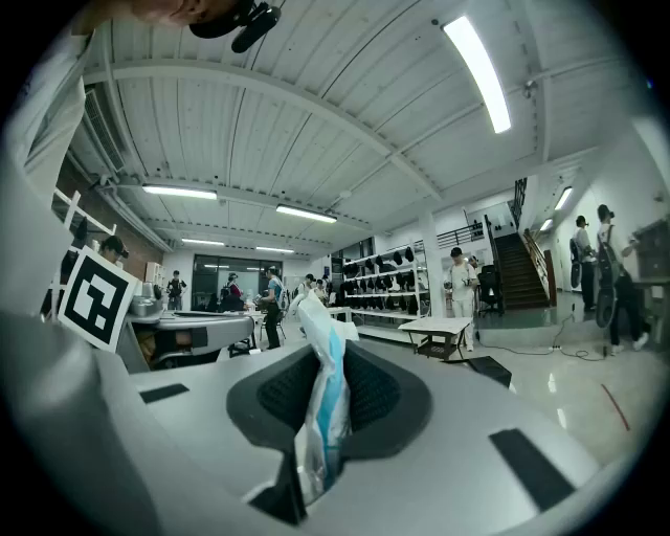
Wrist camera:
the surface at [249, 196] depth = 241 cm
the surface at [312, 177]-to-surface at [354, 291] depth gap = 154 cm
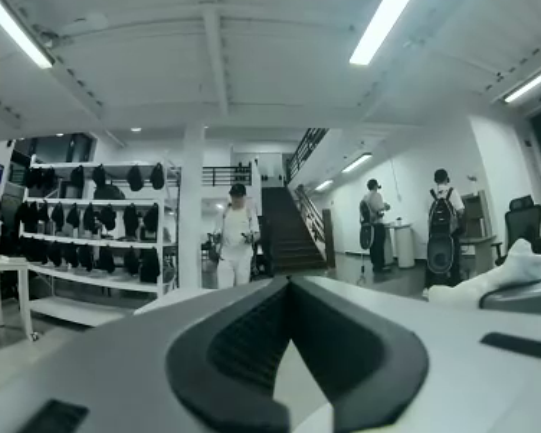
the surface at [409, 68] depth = 165 cm
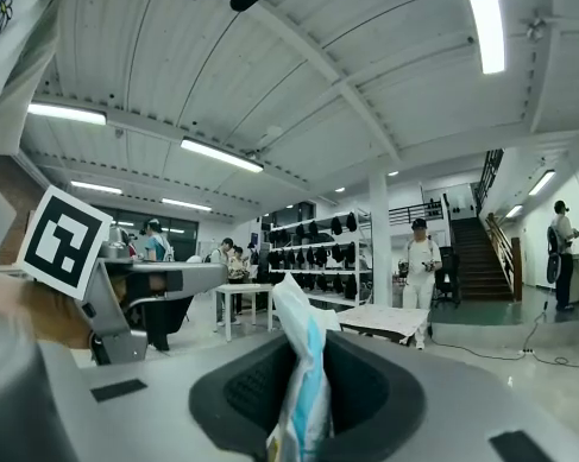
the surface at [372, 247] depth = 245 cm
